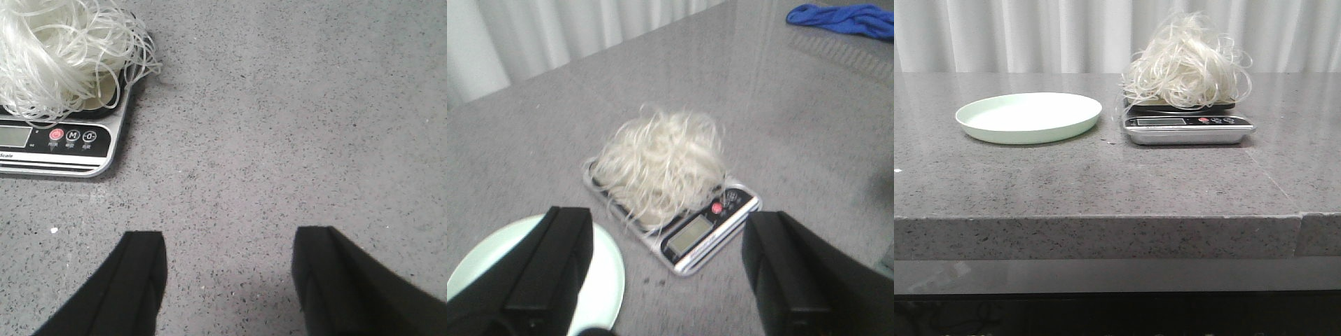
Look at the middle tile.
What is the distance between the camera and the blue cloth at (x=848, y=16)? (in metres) Roughly 0.812 metres
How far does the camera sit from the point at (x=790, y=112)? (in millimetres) Roughly 588 millimetres
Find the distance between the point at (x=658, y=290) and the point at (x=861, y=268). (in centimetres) Roughly 32.1 centimetres
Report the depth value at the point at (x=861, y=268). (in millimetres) Roughly 78 millimetres
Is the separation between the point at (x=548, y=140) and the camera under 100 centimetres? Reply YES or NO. YES
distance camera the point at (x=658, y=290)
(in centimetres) Roughly 36.9 centimetres
